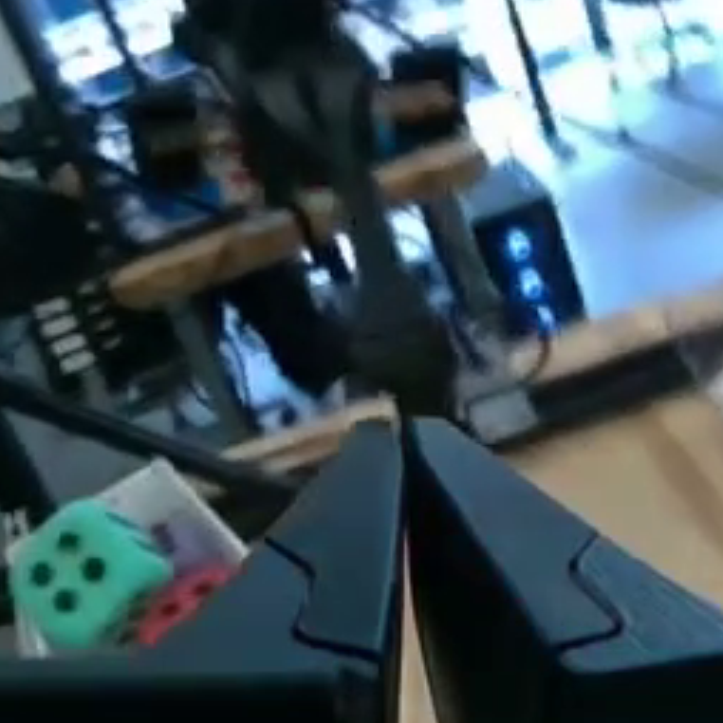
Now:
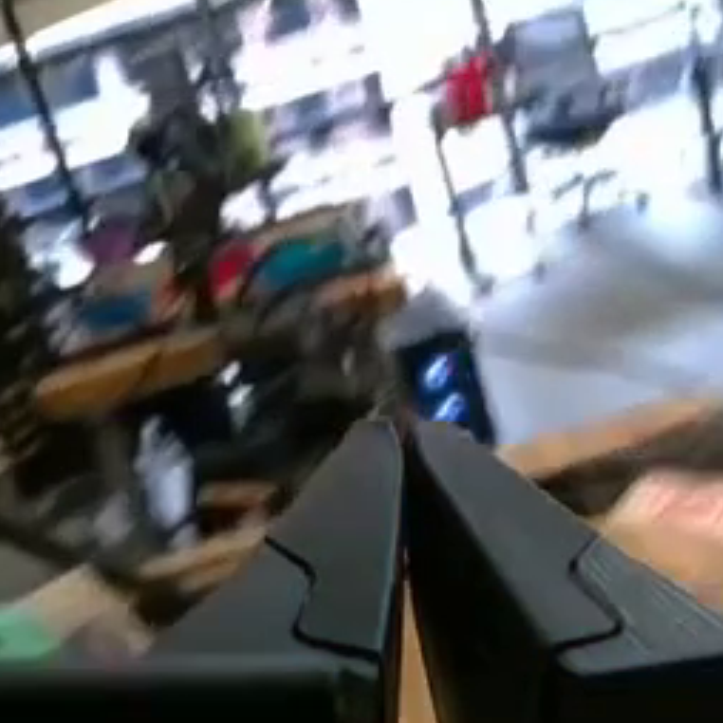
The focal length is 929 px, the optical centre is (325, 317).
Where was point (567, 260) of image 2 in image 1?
[656, 120]
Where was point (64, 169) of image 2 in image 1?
[128, 57]
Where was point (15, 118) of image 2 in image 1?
[76, 7]
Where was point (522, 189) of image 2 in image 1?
[603, 48]
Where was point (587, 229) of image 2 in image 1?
[677, 85]
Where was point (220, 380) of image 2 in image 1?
[300, 259]
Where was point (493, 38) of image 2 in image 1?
out of view
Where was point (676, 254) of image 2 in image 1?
out of view
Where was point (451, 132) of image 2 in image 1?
out of view
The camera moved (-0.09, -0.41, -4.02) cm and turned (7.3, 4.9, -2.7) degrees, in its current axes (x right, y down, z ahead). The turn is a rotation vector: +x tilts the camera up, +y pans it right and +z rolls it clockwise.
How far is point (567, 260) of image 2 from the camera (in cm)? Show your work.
In image 1: (656, 120)
Lens distortion: small
Without the rotation = (656, 120) rotated by (-7.3, -4.9, 2.7) degrees = (570, 258)
Disparity in x = 570 - 567 = 3 px, too small to triangulate
Depth ≈ 462.2 cm
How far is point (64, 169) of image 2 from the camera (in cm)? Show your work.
In image 1: (128, 57)
Lens distortion: small
Without the rotation = (128, 57) rotated by (-7.3, -4.9, 2.7) degrees = (60, 166)
Disparity in x = 60 - 64 = -4 px, too small to triangulate
Depth ≈ 306.5 cm
